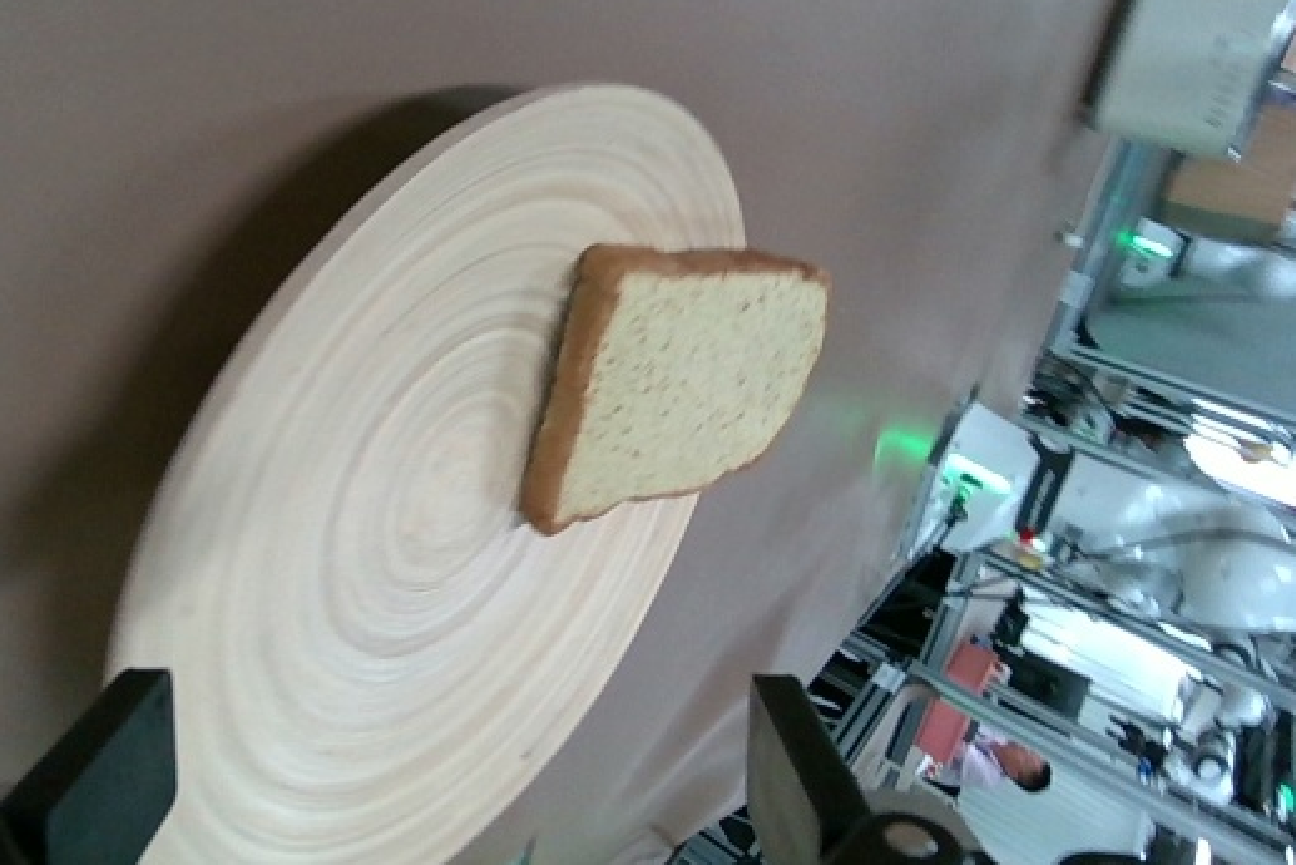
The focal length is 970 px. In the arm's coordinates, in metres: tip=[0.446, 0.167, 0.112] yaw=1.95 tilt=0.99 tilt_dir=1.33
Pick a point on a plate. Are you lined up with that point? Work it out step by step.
Plate: at (392, 567)
Spot straight below the gripper: (85, 416)
Offset right in the picture ≈ 0.075 m
Offset up in the picture ≈ -0.109 m
Picture right, in the arm's axes = (cos(yaw), sin(yaw)) = (cos(1.95), sin(1.95)) = (-0.370, 0.929)
Picture up, in the arm's axes = (-sin(yaw), cos(yaw)) = (-0.929, -0.370)
Move = offset right × picture right + offset up × picture up = 0.075 × (-0.370, 0.929) + (-0.109) × (-0.929, -0.370) = (0.074, 0.110) m
New position = tip + move = (0.446, 0.167) + (0.074, 0.110) = (0.520, 0.277) m
Distance to move = √(0.074² + 0.110²) = 0.133 m
Lined up (within 0.02 m)? 0.133 ≥ 0.02, so no
